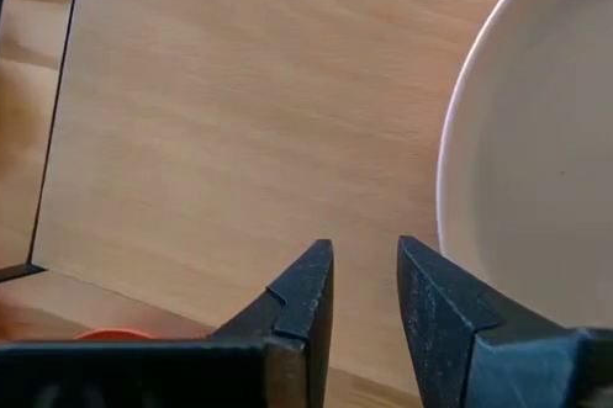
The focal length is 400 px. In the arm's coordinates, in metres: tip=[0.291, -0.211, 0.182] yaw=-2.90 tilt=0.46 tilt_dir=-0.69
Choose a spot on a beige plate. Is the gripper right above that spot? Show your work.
Beige plate: pixel (575, 174)
Spot straight below the gripper: (388, 235)
Offset right in the image ≈ 0.064 m
Offset up in the image ≈ 0.022 m
Image right, in the arm's axes = (cos(yaw), sin(yaw)) = (cos(-2.90), sin(-2.90)) = (-0.971, -0.239)
Image up, in the arm's axes = (-sin(yaw), cos(yaw)) = (0.239, -0.971)
Move = offset right * image right + offset up * image up = 0.064 * (-0.971, -0.239) + 0.022 * (0.239, -0.971) = (-0.057, -0.037) m
Target = tip + move = (0.291, -0.211) + (-0.057, -0.037) = (0.234, -0.248) m
Distance to move = sqrt((-0.057)^2 + (-0.037)^2) = 0.068 m
Lined up (within 0.02 m)? 0.068 >= 0.02, so no
